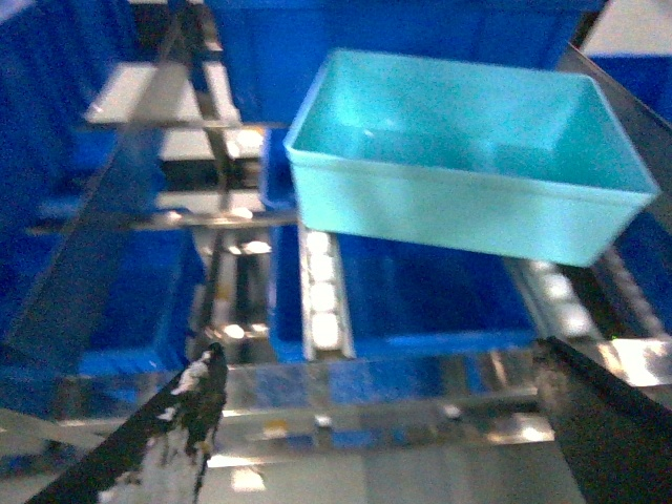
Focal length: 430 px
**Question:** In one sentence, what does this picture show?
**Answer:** It shows an empty-looking teal bin resting on a metal rack with roller tracks, seen from above a gripper.

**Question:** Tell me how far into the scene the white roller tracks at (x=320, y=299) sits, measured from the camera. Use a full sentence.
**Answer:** By my estimate, the white roller tracks at (x=320, y=299) are 39.6 centimetres from the camera.

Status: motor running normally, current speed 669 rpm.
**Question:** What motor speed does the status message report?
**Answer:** The reported motor speed is 669 rpm.

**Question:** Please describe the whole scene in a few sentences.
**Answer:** A light teal open bin sits on a metal rack fitted with white roller tracks. Blue surfaces or containers can be seen around and beneath the rack. Dark gripper parts reach in from the bottom of the view, and the image is somewhat blurry.

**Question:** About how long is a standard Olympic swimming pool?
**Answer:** 50 metres

